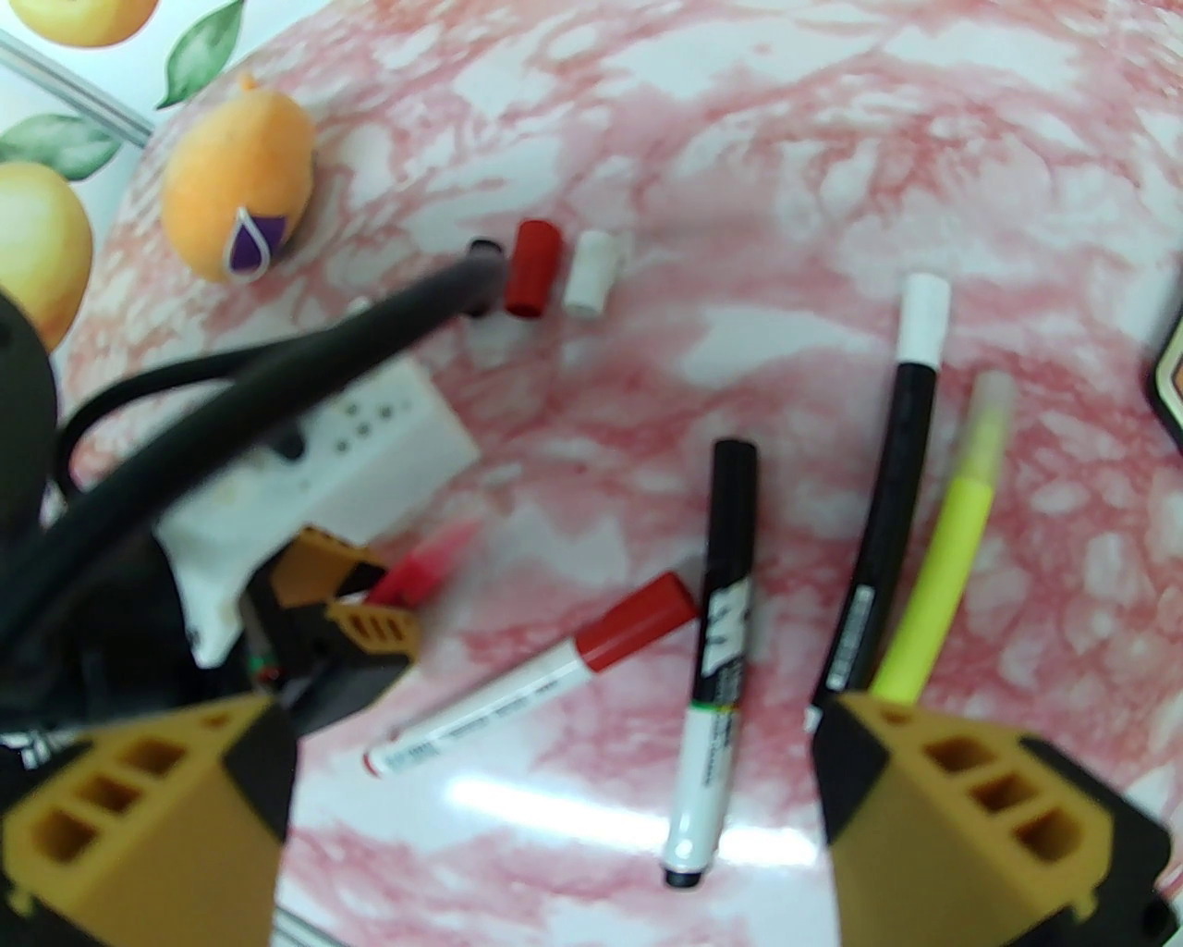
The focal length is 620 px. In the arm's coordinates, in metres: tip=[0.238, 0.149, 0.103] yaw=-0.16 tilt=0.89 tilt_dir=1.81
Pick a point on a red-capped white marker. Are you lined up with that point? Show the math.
Red-capped white marker: at (554, 672)
Going straight down, the gripper lands at: (694, 699)
Offset right in the picture ≈ -0.045 m
Offset up in the picture ≈ 0.009 m
Picture right, in the arm's axes = (cos(yaw), sin(yaw)) = (cos(-0.16), sin(-0.16)) = (0.987, -0.159)
Picture up, in the arm's axes = (-sin(yaw), cos(yaw)) = (0.159, 0.987)
Move = offset right × picture right + offset up × picture up = -0.045 × (0.987, -0.159) + 0.009 × (0.159, 0.987) = (-0.043, 0.016) m
New position = tip + move = (0.238, 0.149) + (-0.043, 0.016) = (0.195, 0.165) m
Length of the move = √((-0.043)² + 0.016²) = 0.046 m
Lined up (within 0.02 m)? 0.046 ≥ 0.02, so no
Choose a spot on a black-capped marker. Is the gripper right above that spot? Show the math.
Black-capped marker: at (719, 648)
Going straight down, the gripper lands at: (694, 699)
Offset right in the picture ≈ 0.009 m
Offset up in the picture ≈ 0.016 m
Picture right, in the arm's axes = (cos(yaw), sin(yaw)) = (cos(-0.16), sin(-0.16)) = (0.987, -0.159)
Picture up, in the arm's axes = (-sin(yaw), cos(yaw)) = (0.159, 0.987)
Move = offset right × picture right + offset up × picture up = 0.009 × (0.987, -0.159) + 0.016 × (0.159, 0.987) = (0.011, 0.014) m
New position = tip + move = (0.238, 0.149) + (0.011, 0.014) = (0.249, 0.163) m
Length of the move = √(0.011² + 0.014²) = 0.018 m
Lined up (within 0.02 m)? 0.018 < 0.02, so yes
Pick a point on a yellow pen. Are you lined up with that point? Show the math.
Yellow pen: at (952, 554)
Going straight down, the gripper lands at: (694, 699)
Offset right in the picture ≈ 0.080 m
Offset up in the picture ≈ 0.034 m
Picture right, in the arm's axes = (cos(yaw), sin(yaw)) = (cos(-0.16), sin(-0.16)) = (0.987, -0.159)
Picture up, in the arm's axes = (-sin(yaw), cos(yaw)) = (0.159, 0.987)
Move = offset right × picture right + offset up × picture up = 0.080 × (0.987, -0.159) + 0.034 × (0.159, 0.987) = (0.084, 0.021) m
New position = tip + move = (0.238, 0.149) + (0.084, 0.021) = (0.322, 0.170) m
Length of the move = √(0.084² + 0.021²) = 0.087 m
Lined up (within 0.02 m)? 0.087 ≥ 0.02, so no
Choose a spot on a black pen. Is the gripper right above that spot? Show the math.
Black pen: at (893, 519)
Going straight down, the gripper lands at: (694, 699)
Offset right in the picture ≈ 0.062 m
Offset up in the picture ≈ 0.047 m
Picture right, in the arm's axes = (cos(yaw), sin(yaw)) = (cos(-0.16), sin(-0.16)) = (0.987, -0.159)
Picture up, in the arm's axes = (-sin(yaw), cos(yaw)) = (0.159, 0.987)
Move = offset right × picture right + offset up × picture up = 0.062 × (0.987, -0.159) + 0.047 × (0.159, 0.987) = (0.069, 0.037) m
New position = tip + move = (0.238, 0.149) + (0.069, 0.037) = (0.307, 0.186) m
Length of the move = √(0.069² + 0.037²) = 0.078 m
Lined up (within 0.02 m)? 0.078 ≥ 0.02, so no
